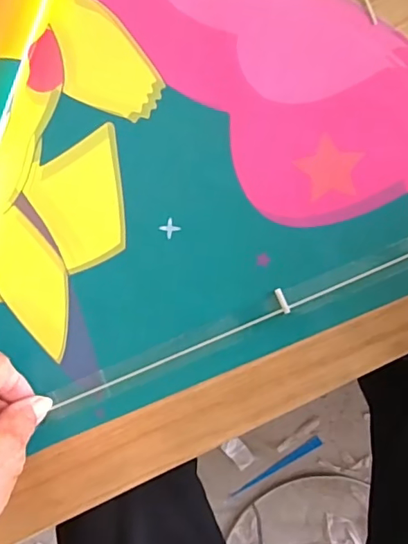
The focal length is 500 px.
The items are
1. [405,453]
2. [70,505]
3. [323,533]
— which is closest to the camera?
[70,505]

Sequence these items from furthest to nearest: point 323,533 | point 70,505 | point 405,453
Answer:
1. point 323,533
2. point 405,453
3. point 70,505

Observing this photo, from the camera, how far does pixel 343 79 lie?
33.7 centimetres

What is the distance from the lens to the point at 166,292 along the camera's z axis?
33.4 centimetres

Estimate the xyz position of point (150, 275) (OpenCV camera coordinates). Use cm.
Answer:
(-3.6, 0.2, 33.6)

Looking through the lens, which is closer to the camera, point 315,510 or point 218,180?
point 218,180

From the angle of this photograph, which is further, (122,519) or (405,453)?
(405,453)

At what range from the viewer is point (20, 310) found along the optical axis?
0.34 meters

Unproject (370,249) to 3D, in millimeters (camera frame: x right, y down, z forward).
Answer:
(108, -15, 320)

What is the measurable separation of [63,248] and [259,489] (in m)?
0.63

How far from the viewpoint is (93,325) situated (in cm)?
33.5

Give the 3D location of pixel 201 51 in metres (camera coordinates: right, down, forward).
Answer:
(-0.001, -0.151, 0.347)

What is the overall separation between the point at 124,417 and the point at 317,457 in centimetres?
58.4

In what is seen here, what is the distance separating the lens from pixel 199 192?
338mm

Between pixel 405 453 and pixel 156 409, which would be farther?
pixel 405 453

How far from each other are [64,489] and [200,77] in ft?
0.95

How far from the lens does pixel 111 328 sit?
0.33 meters

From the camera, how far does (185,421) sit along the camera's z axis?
0.32 meters

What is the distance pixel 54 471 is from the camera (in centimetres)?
32.4

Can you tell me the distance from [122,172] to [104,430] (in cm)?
17.2

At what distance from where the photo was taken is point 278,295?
322 mm

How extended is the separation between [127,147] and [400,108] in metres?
0.18

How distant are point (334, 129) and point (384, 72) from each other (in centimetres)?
5.1
